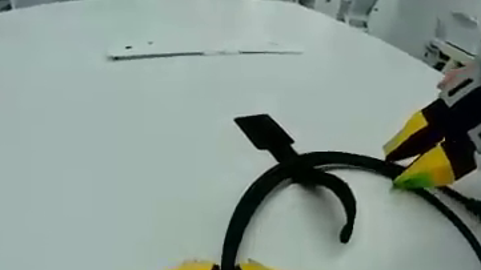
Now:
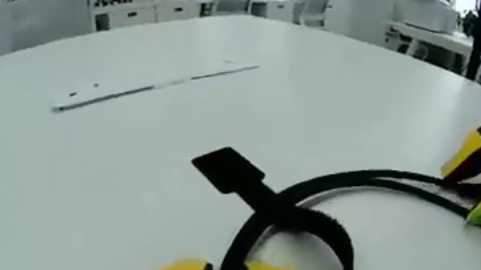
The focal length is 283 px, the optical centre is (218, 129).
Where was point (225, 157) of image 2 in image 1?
[263, 121]
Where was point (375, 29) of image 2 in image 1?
[416, 42]
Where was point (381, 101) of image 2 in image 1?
[405, 106]
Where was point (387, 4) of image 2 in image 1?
[431, 19]
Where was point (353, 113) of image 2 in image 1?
[378, 110]
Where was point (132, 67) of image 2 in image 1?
[183, 32]
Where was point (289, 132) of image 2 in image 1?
[319, 113]
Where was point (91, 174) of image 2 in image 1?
[143, 116]
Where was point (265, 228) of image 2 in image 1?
[284, 179]
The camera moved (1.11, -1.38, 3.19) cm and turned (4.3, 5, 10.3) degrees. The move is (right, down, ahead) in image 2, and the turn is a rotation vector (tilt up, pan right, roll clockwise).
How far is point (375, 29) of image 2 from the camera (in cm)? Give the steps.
In image 1: (416, 42)
Lens distortion: too large to triangulate
Estimated depth ≈ 409.4 cm
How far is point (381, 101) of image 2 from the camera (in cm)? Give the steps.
In image 1: (405, 106)
Lens distortion: too large to triangulate
Estimated depth ≈ 31.0 cm
